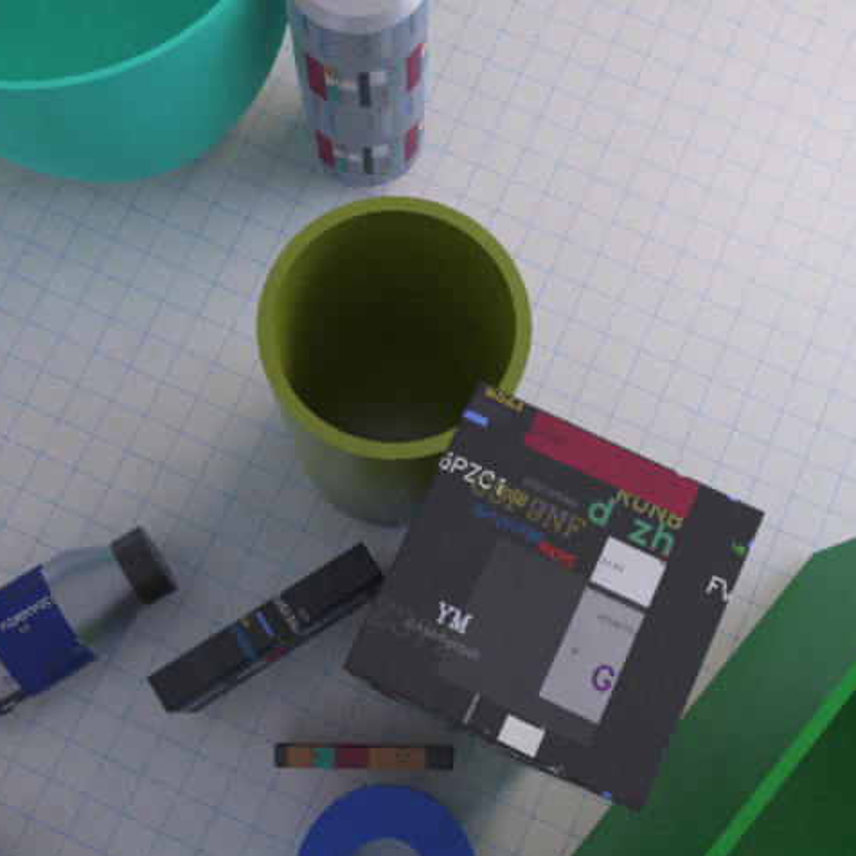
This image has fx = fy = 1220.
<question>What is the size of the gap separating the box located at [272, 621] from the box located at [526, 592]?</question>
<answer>1.0 centimetres</answer>
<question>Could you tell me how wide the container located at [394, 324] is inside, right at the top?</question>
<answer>7.6 centimetres</answer>
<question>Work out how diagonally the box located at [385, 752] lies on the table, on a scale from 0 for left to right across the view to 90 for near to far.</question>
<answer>1°</answer>
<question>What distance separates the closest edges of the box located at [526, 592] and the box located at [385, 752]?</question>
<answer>0.6 centimetres</answer>
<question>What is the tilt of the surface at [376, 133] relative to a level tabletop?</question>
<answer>90°</answer>
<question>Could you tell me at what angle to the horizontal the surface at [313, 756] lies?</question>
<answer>1°</answer>
